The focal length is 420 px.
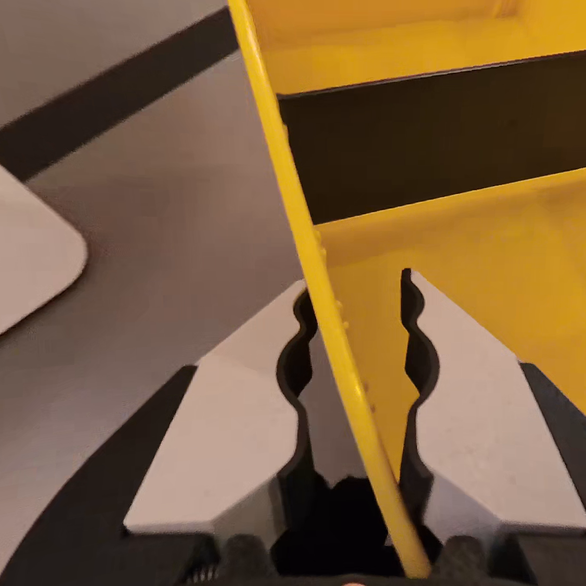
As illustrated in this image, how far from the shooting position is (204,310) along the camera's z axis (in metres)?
0.27

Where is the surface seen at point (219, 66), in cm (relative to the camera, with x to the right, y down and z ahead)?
(-5.7, -18.8, 37.9)

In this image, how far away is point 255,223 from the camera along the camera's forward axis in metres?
0.30

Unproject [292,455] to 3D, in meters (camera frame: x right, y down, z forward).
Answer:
(0.000, 0.028, 0.072)

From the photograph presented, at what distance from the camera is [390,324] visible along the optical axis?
190 mm

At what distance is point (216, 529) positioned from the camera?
0.06m

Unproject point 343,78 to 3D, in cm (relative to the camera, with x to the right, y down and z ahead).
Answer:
(3.2, -12.2, 24.7)

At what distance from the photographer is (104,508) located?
6.8 centimetres

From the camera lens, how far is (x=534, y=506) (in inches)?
2.25

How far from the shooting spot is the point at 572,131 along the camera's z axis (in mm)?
181

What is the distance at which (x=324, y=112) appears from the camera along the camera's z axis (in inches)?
5.77

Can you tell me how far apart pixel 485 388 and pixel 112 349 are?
0.735 feet

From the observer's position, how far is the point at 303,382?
0.11m

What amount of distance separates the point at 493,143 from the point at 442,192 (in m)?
0.03
